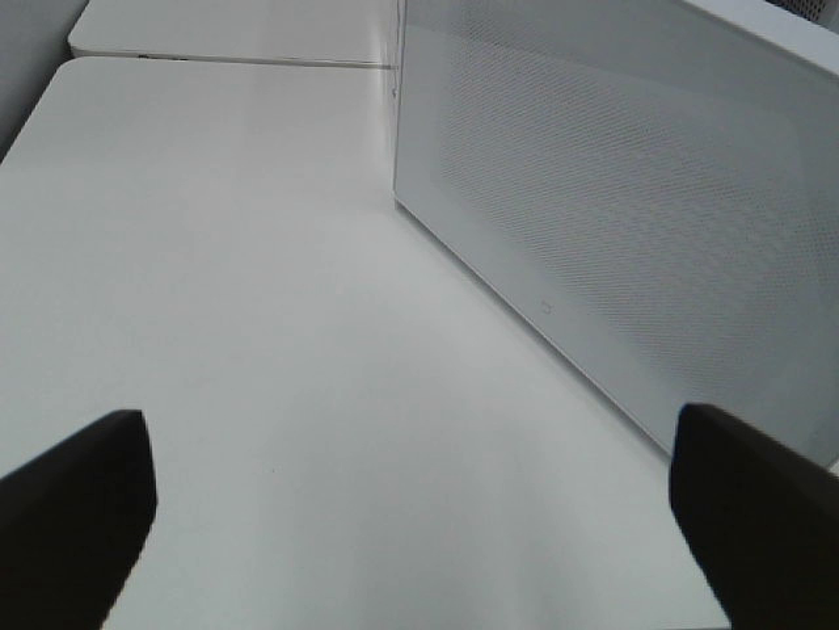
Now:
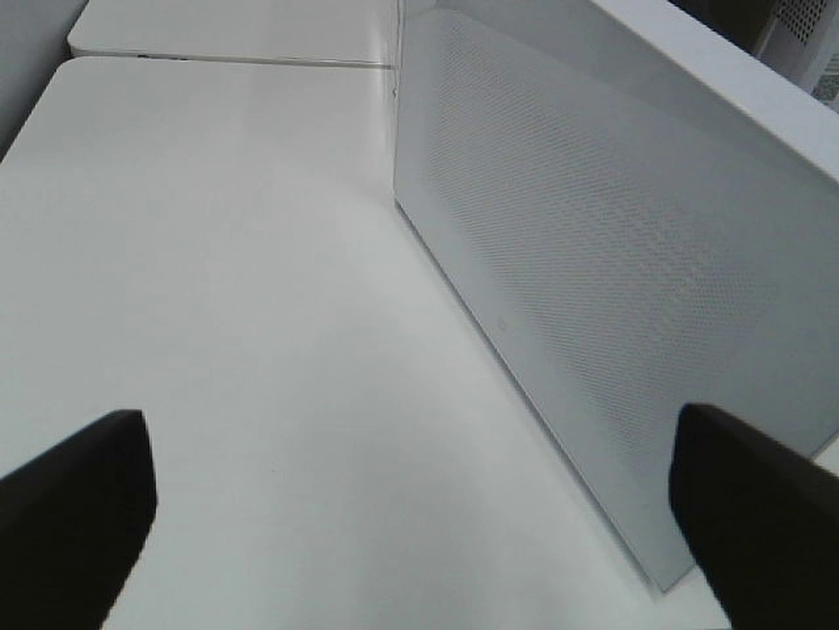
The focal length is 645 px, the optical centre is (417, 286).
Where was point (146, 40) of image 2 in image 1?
[145, 40]
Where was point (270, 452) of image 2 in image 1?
[272, 453]
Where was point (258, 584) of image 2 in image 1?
[260, 586]
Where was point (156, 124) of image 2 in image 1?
[156, 124]
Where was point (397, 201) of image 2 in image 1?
[400, 202]
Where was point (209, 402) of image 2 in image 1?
[210, 403]
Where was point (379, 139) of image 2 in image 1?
[379, 140]
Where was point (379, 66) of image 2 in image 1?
[379, 66]
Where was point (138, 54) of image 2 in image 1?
[137, 54]
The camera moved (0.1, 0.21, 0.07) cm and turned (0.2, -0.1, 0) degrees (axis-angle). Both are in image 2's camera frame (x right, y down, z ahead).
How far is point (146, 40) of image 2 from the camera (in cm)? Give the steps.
In image 1: (145, 40)
Lens distortion: small
With the camera's turn undone = (145, 40) rotated by (-0.2, 0.1, 0) degrees = (147, 43)
Parallax in y = 43 - 40 = 3 px, too small to triangulate
Depth ~ 59.8 cm
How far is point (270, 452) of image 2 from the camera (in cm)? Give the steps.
In image 1: (272, 453)
Lens distortion: small
With the camera's turn undone = (272, 453) rotated by (-0.2, 0.1, 0) degrees = (273, 455)
Parallax in x = 273 - 270 = 3 px, too small to triangulate
Depth ~ 33.6 cm
